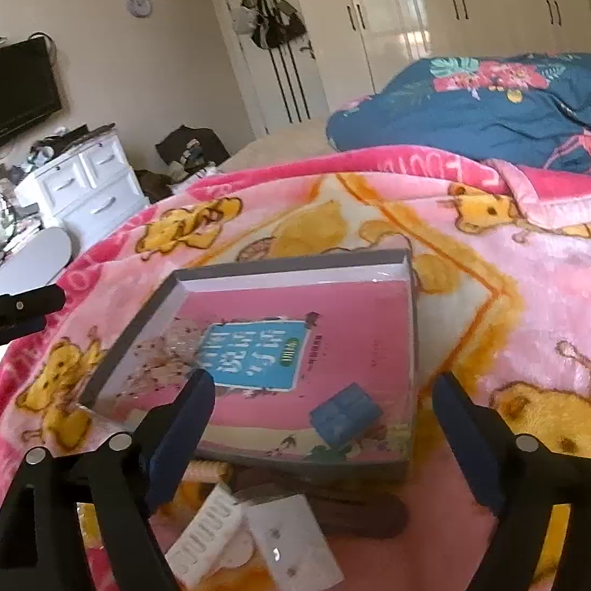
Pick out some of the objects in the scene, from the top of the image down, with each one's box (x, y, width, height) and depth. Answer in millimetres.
- white drawer cabinet: [16, 133, 133, 119], 1186 mm
- blue cube: [309, 383, 73, 66], 209 mm
- white power strip: [166, 484, 77, 106], 135 mm

